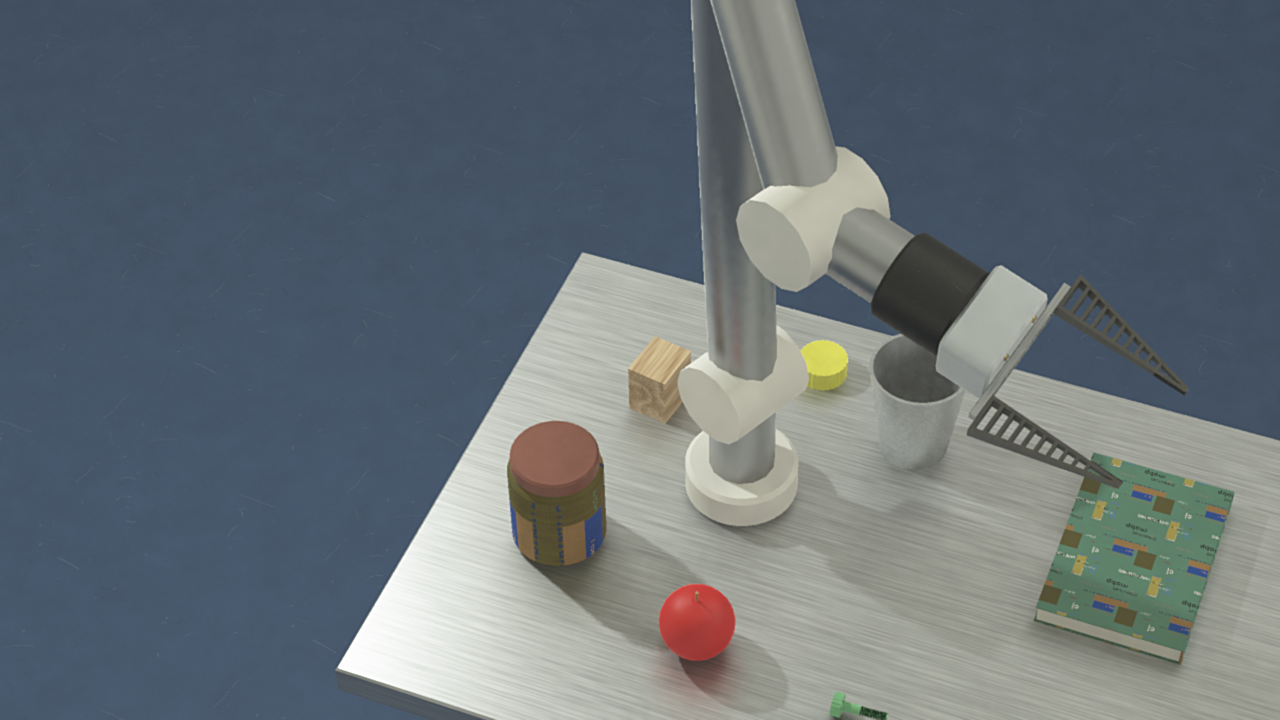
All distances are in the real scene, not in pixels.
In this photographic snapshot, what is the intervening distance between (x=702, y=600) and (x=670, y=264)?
5.269 feet

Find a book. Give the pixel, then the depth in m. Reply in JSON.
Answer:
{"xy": [1135, 559], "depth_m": 2.090}

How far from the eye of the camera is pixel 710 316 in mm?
2010

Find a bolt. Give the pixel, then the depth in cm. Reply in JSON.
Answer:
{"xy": [853, 708], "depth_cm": 200.1}

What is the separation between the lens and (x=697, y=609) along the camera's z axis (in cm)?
201.6

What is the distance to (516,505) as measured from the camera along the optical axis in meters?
2.081

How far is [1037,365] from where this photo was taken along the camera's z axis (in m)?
3.448

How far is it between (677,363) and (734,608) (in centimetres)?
23.8

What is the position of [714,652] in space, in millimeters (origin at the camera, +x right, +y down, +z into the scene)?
(59, 233, 2026)

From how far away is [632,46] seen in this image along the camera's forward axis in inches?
154.40

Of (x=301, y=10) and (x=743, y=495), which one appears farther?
(x=301, y=10)

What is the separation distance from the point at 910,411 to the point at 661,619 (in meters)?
0.278

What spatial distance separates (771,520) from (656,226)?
60.45 inches

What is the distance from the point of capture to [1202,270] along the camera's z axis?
140.40 inches

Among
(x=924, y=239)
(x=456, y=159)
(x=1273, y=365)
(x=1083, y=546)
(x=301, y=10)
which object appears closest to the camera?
(x=924, y=239)

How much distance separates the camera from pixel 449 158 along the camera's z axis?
147.80 inches

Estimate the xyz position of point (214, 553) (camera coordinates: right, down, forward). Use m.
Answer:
(-0.544, 0.247, 3.250)

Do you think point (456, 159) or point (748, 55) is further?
point (456, 159)

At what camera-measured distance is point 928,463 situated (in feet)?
7.154
